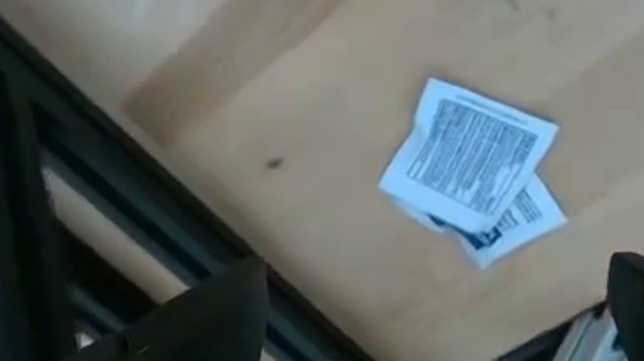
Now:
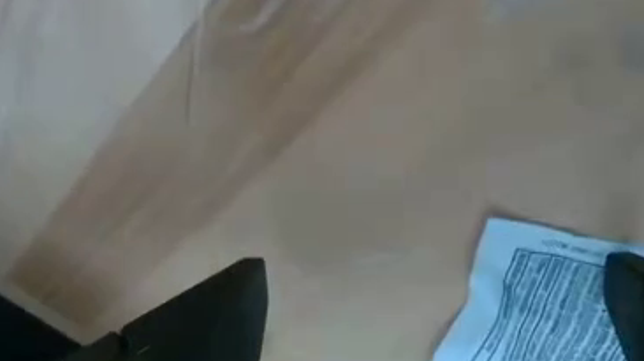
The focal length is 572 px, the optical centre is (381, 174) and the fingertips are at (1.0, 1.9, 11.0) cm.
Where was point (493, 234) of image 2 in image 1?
[431, 88]
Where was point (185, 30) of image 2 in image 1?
out of view
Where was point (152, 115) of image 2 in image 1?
[243, 3]
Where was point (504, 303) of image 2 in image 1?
[432, 133]
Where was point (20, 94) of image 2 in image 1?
out of view
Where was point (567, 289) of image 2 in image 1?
[468, 127]
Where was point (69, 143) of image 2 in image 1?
[189, 16]
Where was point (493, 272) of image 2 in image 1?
[429, 112]
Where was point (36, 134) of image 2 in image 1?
[170, 8]
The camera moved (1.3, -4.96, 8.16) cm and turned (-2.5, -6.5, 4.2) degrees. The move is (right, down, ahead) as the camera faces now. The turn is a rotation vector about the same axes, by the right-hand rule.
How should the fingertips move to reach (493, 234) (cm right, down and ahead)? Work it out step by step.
In image 1: (431, 88)
Lens distortion: small
Corrected for the turn = (431, 88) rotated by (2.5, 6.5, -4.2) degrees = (490, 55)
Shift in y = 55 - 234 = -179 px
Pixels from centre = 55 - 174 = -119 px
Depth = (focal length * move down - pixels from centre * move ahead) / shift = (572 * (-4.96) - (-119) * 8.16) / (-179) = (-2837.12 - (-971.04)) / (-179) = -1866.08 / (-179) = 10.4 cm
Right of the camera = (x - centre x) * depth / focal length = (493 - 381) * 10.4 / 572 = 2.0 cm
Down from the camera = (y - centre y) * depth / focal length = (234 - 174) * 10.4 / 572 = 1.1 cm
Offset = (right, down, depth) - fingertips = (2.0, 1.1, 10.4) - (1.0, 1.9, 11.0) = (1.0, -0.8, -0.6) cm
Between the fingers? yes
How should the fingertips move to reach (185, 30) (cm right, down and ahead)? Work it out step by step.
In image 1: out of view, so can't triangulate
Depth ≈ 9.0 cm
Right of the camera = (x - centre x) * depth / focal length = (185 - 381) * 9.0 / 572 = -3.1 cm
Down from the camera = (y - centre y) * depth / focal length = (30 - 174) * 9.0 / 572 = -2.3 cm
Offset = (right, down, depth) - fingertips = (-3.1, -2.3, 9.0) - (1.0, 1.9, 11.0) = (-4.1, -4.2, -2.0) cm
Between the fingers? no
